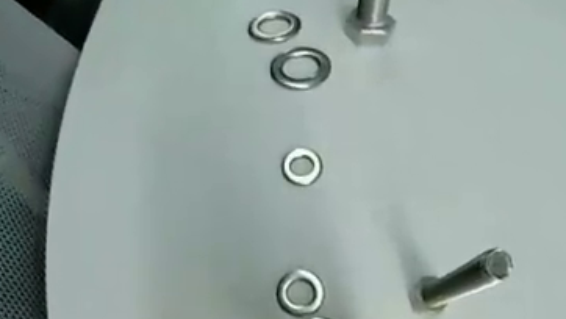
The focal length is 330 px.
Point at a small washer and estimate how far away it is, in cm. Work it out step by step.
Location: (299, 277)
Edge pixels: (277, 292), (324, 292)
Apparent span = 324 - 277 = 47 px
True span ≈ 2.0 cm
Depth = focal length * true span / apparent span = 330 * 2.0 / 47 = 14.0 cm
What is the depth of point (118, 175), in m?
0.162
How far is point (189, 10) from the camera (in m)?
0.229
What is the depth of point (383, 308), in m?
0.129
